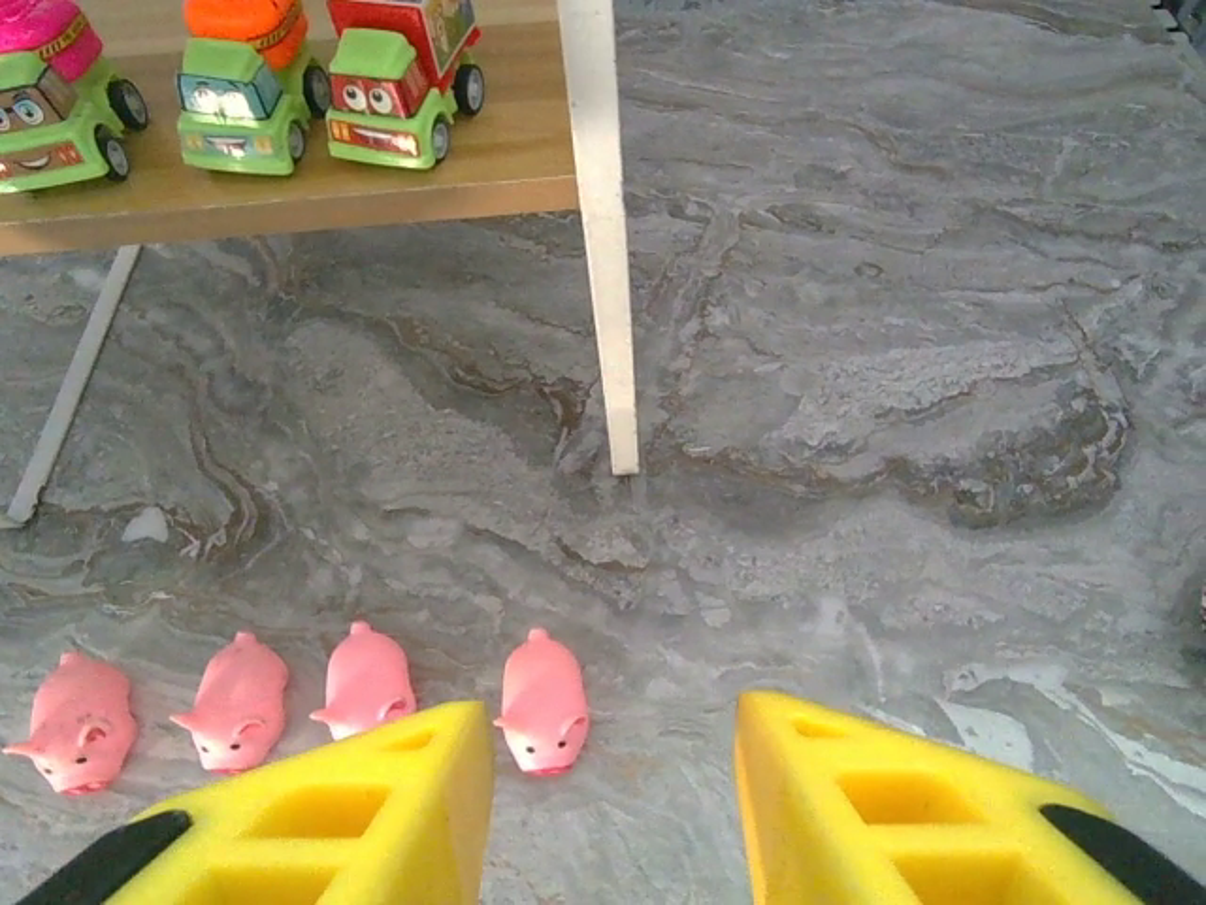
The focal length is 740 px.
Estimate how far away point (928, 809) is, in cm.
7.1
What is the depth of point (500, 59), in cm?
22.5
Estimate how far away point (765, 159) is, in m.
0.440
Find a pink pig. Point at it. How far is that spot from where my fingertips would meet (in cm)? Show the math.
Where the fingertips would meet: at (613, 732), depth ≈ 9.3 cm
Pink pig: at (81, 724), depth ≈ 26.4 cm
Ahead = object depth - fingertip depth = 26.4 - 9.3 = 17.1 cm
Right of the fingertips ≈ -19.1 cm
Down from the fingertips ≈ 6.3 cm
Straight-line distance = sqrt(ahead^2 + right^2 + down^2) = sqrt(17.1^2 + (-19.1)^2 + 6.3^2) = 26.4 cm
